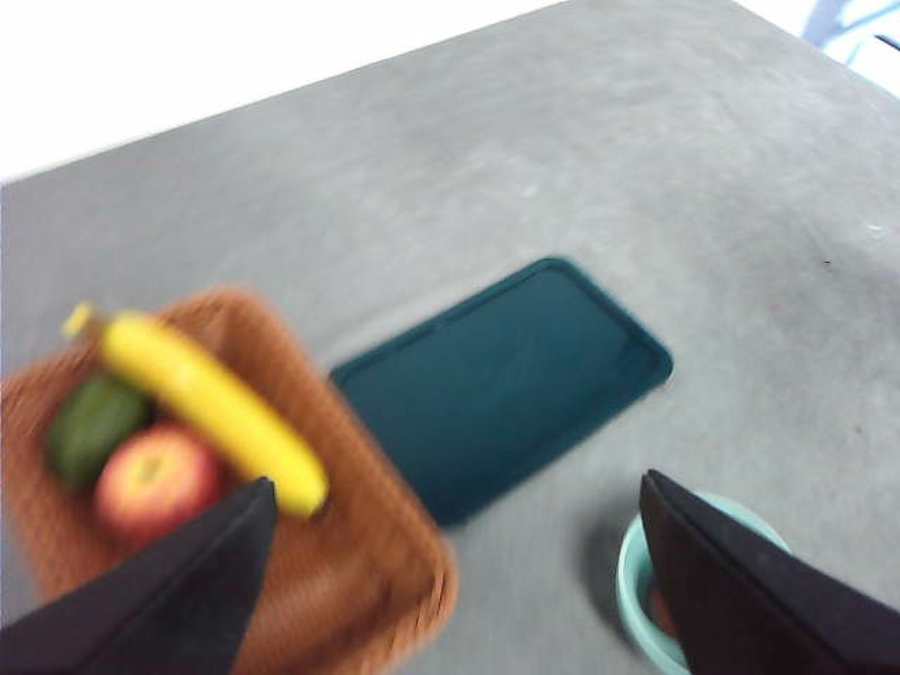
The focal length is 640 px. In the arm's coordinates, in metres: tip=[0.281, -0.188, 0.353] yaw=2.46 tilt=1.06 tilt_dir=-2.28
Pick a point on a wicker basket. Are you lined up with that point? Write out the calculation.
Wicker basket: at (381, 556)
Where the gripper would land, going straight down: below the picture
Gap right in the picture ≈ -0.041 m
Gap up in the picture ≈ 0.103 m
Picture right, in the arm's axes = (cos(yaw), sin(yaw)) = (cos(2.46), sin(2.46)) = (-0.777, 0.630)
Picture up, in the arm's axes = (-sin(yaw), cos(yaw)) = (-0.630, -0.777)
Move = gap right × picture right + gap up × picture up = -0.041 × (-0.777, 0.630) + 0.103 × (-0.630, -0.777) = (-0.033, -0.106) m
Goal = tip + move = (0.281, -0.188) + (-0.033, -0.106) = (0.248, -0.294) m
Distance to move = √((-0.033)² + (-0.106)²) = 0.111 m
Lined up (within 0.02 m)? 0.111 ≥ 0.02, so no
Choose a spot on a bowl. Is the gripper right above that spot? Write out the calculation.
Bowl: at (636, 592)
Where the gripper would land, going straight down: below the picture
Gap right in the picture ≈ 0.130 m
Gap up in the picture ≈ 0.091 m
Picture right, in the arm's axes = (cos(yaw), sin(yaw)) = (cos(2.46), sin(2.46)) = (-0.777, 0.630)
Picture up, in the arm's axes = (-sin(yaw), cos(yaw)) = (-0.630, -0.777)
Move = gap right × picture right + gap up × picture up = 0.130 × (-0.777, 0.630) + 0.091 × (-0.630, -0.777) = (-0.158, 0.011) m
Goal = tip + move = (0.281, -0.188) + (-0.158, 0.011) = (0.123, -0.177) m
Distance to move = √((-0.158)² + 0.011²) = 0.158 m
Lined up (within 0.02 m)? 0.158 ≥ 0.02, so no
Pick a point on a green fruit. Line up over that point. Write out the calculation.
Green fruit: at (93, 426)
Where the gripper would land, going straight down: below the picture
Gap right in the picture ≈ -0.224 m
Gap up in the picture ≈ 0.161 m
Picture right, in the arm's axes = (cos(yaw), sin(yaw)) = (cos(2.46), sin(2.46)) = (-0.777, 0.630)
Picture up, in the arm's axes = (-sin(yaw), cos(yaw)) = (-0.630, -0.777)
Move = gap right × picture right + gap up × picture up = -0.224 × (-0.777, 0.630) + 0.161 × (-0.630, -0.777) = (0.073, -0.266) m
Goal = tip + move = (0.281, -0.188) + (0.073, -0.266) = (0.354, -0.454) m
Distance to move = √(0.073² + (-0.266)²) = 0.276 m
Already lined up (within 0.02 m)? 0.276 ≥ 0.02, so no
